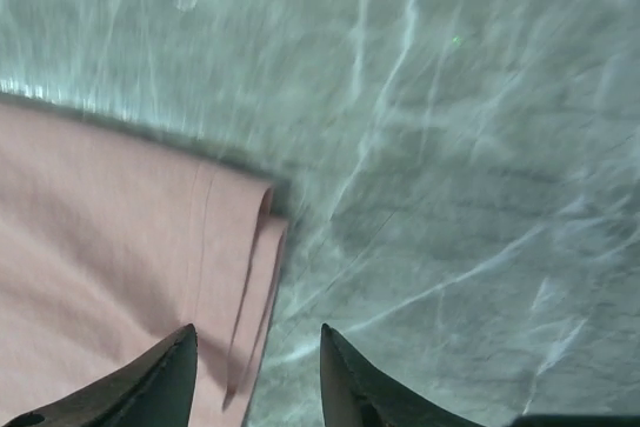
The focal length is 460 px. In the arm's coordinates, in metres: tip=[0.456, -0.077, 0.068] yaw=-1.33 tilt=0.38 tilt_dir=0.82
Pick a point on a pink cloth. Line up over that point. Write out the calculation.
Pink cloth: at (55, 241)
Spot straight below the gripper: (289, 255)
Offset right in the picture ≈ -0.106 m
Offset up in the picture ≈ -0.002 m
Picture right, in the arm's axes = (cos(yaw), sin(yaw)) = (cos(-1.33), sin(-1.33)) = (0.238, -0.971)
Picture up, in the arm's axes = (-sin(yaw), cos(yaw)) = (0.971, 0.238)
Move = offset right * picture right + offset up * picture up = -0.106 * (0.238, -0.971) + (-0.002) * (0.971, 0.238) = (-0.027, 0.102) m
Goal = tip + move = (0.456, -0.077) + (-0.027, 0.102) = (0.429, 0.025) m
Distance to move = sqrt((-0.027)^2 + 0.102^2) = 0.106 m
Lined up before the move (within 0.02 m)? 0.106 >= 0.02, so no
